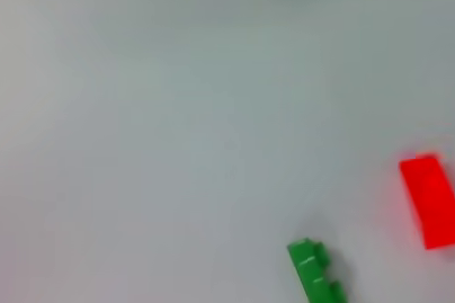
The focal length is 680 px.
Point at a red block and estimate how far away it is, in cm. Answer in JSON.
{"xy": [435, 203], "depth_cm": 26.3}
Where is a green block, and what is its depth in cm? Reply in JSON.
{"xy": [324, 294], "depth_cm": 25.5}
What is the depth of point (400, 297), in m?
0.26
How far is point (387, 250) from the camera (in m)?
0.27
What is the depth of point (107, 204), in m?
0.28
